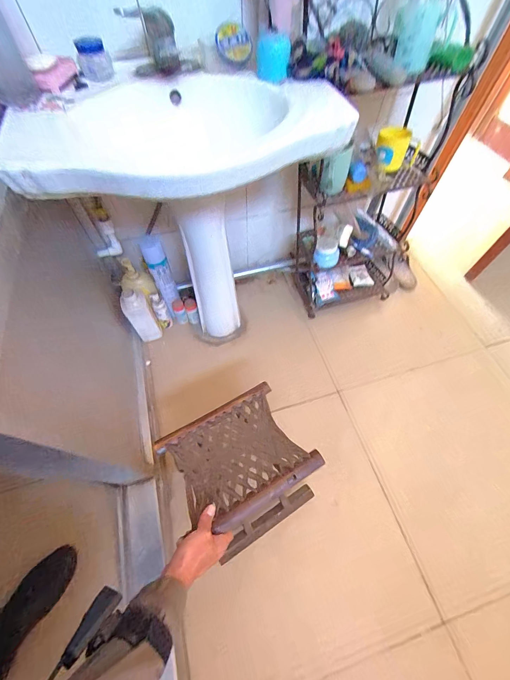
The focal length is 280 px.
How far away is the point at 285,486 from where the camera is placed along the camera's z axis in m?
0.544

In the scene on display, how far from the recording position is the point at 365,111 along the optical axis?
0.745 m

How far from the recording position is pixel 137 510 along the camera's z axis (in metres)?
1.013

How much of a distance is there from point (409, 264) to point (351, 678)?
4.300 ft

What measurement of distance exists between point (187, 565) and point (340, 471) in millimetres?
579

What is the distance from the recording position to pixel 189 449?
626 mm

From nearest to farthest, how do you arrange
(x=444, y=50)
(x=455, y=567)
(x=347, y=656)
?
1. (x=444, y=50)
2. (x=347, y=656)
3. (x=455, y=567)

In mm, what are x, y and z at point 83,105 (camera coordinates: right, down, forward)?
(-321, -439, 529)

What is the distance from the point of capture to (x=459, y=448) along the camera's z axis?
0.861m

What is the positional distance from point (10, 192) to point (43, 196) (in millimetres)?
44

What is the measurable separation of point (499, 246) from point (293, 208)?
0.764 metres

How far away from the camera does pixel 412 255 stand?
3.969 ft

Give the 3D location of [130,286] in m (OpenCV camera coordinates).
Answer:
(-0.408, -0.177, 0.923)

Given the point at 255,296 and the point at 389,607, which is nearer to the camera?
the point at 389,607

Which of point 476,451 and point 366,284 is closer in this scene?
point 476,451

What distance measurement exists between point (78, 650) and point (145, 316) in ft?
2.468

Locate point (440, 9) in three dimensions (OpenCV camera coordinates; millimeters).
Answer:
(346, -615, 525)

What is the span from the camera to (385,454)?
88.1cm

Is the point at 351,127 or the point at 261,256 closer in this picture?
the point at 351,127

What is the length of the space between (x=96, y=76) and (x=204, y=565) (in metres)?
0.931

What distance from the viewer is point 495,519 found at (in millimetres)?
753

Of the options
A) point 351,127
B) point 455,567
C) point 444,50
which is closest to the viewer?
point 351,127

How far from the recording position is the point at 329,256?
0.865 m
